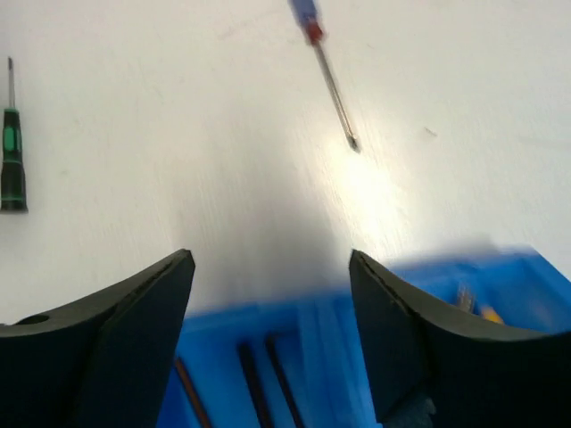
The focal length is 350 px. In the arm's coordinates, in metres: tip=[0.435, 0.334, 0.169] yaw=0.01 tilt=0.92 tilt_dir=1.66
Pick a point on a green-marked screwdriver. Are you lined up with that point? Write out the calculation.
Green-marked screwdriver: at (12, 178)
Where the gripper would land if lowered straight down: (295, 243)
Error right in the picture ≈ -0.263 m
Error up in the picture ≈ 0.057 m
Picture right, in the arm's axes = (cos(yaw), sin(yaw)) = (cos(0.01), sin(0.01)) = (1.000, 0.010)
Picture up, in the arm's axes = (-sin(yaw), cos(yaw)) = (-0.010, 1.000)
Move = error right × picture right + error up × picture up = -0.263 × (1.000, 0.010) + 0.057 × (-0.010, 1.000) = (-0.264, 0.054) m
Goal = tip + move = (0.435, 0.334) + (-0.264, 0.054) = (0.171, 0.388) m
Distance to move = √((-0.264)² + 0.054²) = 0.269 m
Lined up (within 0.02 m)? 0.269 ≥ 0.02, so no
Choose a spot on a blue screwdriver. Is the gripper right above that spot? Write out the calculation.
Blue screwdriver: at (310, 13)
Where the gripper would land if lowered straight down: (295, 243)
Error right in the picture ≈ 0.011 m
Error up in the picture ≈ 0.197 m
Picture right, in the arm's axes = (cos(yaw), sin(yaw)) = (cos(0.01), sin(0.01)) = (1.000, 0.010)
Picture up, in the arm's axes = (-sin(yaw), cos(yaw)) = (-0.010, 1.000)
Move = error right × picture right + error up × picture up = 0.011 × (1.000, 0.010) + 0.197 × (-0.010, 1.000) = (0.009, 0.197) m
Goal = tip + move = (0.435, 0.334) + (0.009, 0.197) = (0.444, 0.531) m
Distance to move = √(0.009² + 0.197²) = 0.197 m
Lined up (within 0.02 m)? 0.197 ≥ 0.02, so no
